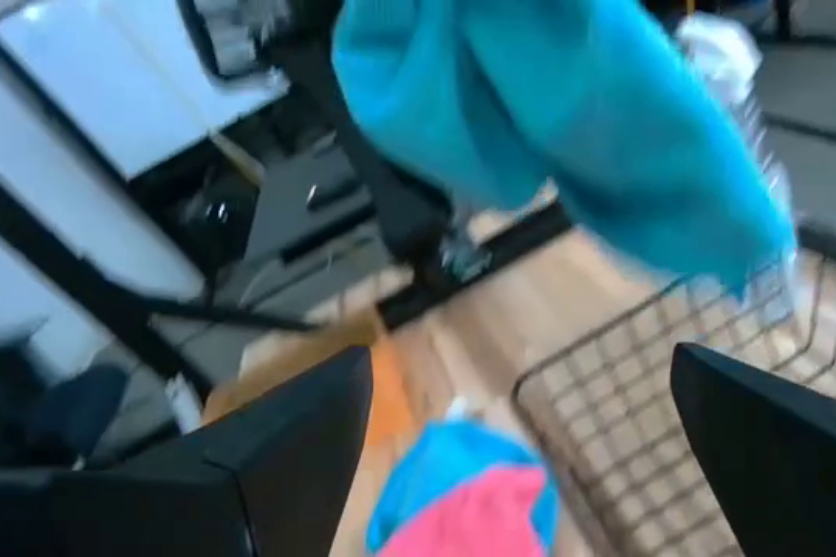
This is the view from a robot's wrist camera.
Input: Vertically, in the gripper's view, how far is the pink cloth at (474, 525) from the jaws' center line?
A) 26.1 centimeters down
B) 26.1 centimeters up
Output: A
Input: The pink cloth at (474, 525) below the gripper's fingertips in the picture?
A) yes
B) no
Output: A
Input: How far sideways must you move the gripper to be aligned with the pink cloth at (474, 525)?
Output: 1.8 centimeters to the left
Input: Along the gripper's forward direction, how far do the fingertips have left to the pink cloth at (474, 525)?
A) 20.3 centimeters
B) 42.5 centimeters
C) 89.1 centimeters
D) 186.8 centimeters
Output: A
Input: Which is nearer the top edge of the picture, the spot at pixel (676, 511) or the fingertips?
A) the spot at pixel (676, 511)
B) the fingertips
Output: B
